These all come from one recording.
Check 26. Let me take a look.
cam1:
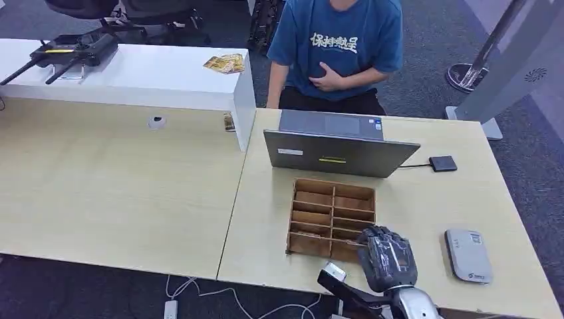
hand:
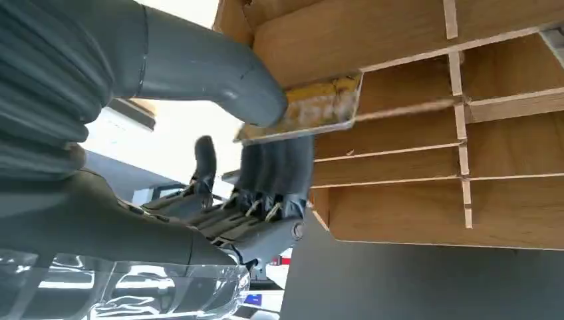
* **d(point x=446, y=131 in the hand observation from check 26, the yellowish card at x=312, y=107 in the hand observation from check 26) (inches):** 2.8
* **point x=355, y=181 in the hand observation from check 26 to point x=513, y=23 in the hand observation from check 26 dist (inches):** 4.3
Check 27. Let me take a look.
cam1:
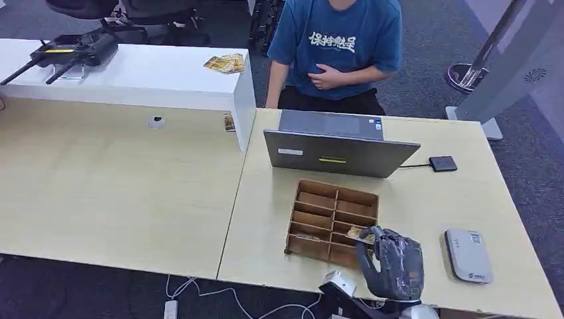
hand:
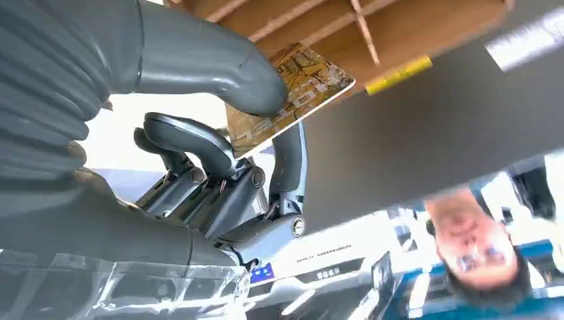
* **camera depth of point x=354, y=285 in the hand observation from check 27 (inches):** 203.9
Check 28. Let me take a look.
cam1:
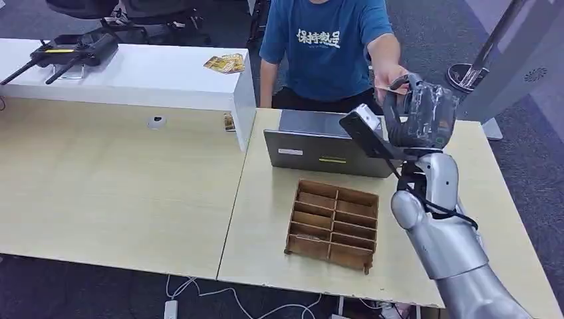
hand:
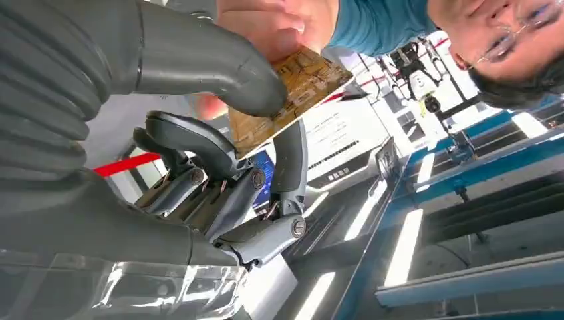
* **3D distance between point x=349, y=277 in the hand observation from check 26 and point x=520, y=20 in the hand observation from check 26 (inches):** 9.7
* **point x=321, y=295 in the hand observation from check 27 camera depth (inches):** 201.1
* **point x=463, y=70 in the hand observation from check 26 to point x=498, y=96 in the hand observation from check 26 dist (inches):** 0.8
